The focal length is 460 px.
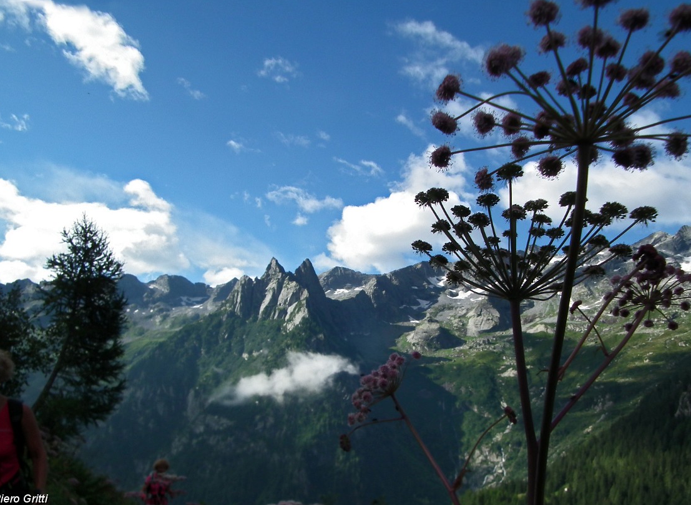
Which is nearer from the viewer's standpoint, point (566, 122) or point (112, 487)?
point (566, 122)

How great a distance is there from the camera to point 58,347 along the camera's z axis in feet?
100

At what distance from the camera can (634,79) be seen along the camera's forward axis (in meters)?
4.01

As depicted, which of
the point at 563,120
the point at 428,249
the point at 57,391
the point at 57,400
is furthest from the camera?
the point at 57,391

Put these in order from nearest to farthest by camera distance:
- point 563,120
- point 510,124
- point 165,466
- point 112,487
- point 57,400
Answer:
point 563,120 < point 510,124 < point 165,466 < point 112,487 < point 57,400

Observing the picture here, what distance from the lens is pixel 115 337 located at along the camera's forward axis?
29826 mm

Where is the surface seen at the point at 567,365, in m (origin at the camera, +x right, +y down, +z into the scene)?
(1.93, 0.98, 4.00)

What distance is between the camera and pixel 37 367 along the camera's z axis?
29373 millimetres

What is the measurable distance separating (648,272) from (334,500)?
12652 millimetres

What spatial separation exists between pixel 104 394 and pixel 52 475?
18.0m

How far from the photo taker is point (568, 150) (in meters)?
4.47

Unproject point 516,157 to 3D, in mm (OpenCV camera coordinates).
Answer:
(2102, -1162, 5717)

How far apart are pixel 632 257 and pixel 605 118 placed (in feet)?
5.66

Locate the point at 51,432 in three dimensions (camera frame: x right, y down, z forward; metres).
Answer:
(-16.25, 9.98, 25.18)

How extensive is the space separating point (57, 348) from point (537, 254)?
33.1 m

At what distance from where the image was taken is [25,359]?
95.0ft

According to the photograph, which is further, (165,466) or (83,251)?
(83,251)

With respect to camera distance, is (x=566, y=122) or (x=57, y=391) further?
(x=57, y=391)

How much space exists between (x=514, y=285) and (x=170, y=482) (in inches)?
315

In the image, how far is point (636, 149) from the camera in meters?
4.52

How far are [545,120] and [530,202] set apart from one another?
166 cm

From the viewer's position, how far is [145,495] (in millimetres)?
8802

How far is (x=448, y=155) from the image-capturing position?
531 centimetres
